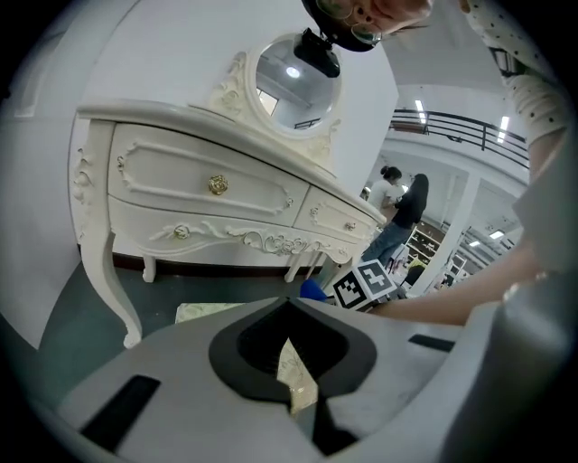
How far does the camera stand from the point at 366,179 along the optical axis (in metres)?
1.020

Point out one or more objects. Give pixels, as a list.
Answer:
- round mirror (294,80)

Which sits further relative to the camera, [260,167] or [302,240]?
[302,240]

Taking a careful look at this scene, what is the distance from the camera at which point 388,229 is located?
1392mm

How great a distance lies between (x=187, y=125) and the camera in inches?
5.14

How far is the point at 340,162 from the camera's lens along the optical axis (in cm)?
78.3

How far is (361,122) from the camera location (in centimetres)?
71.1

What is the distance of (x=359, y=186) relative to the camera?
1.012 meters

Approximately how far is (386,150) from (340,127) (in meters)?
2.820

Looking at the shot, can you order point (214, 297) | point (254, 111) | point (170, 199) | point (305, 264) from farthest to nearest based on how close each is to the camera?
point (305, 264)
point (214, 297)
point (254, 111)
point (170, 199)

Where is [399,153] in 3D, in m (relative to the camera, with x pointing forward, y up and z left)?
(2.149, 1.623, -2.348)

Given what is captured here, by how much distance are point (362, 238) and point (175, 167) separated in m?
0.587

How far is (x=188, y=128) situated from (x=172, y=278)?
841 millimetres

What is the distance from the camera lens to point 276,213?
310 millimetres

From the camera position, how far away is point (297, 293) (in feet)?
3.288

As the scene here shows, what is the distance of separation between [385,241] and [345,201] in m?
1.441

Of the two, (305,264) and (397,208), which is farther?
(397,208)

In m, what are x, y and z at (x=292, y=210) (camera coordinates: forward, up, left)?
(0.327, 0.050, -0.012)
